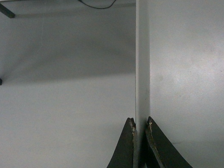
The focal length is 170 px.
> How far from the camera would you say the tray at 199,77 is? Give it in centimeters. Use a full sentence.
The distance between the lens and the tray at 199,77 is 10.8 centimeters.
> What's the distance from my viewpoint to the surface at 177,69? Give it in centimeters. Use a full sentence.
From the viewpoint of this photo, the surface at 177,69 is 11.2 centimeters away.
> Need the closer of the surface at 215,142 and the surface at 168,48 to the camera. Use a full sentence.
Of the surface at 215,142 and the surface at 168,48, the lower depth value goes to the surface at 215,142.
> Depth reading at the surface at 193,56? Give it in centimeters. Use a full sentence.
From the lens, the surface at 193,56 is about 11.3 centimeters away.
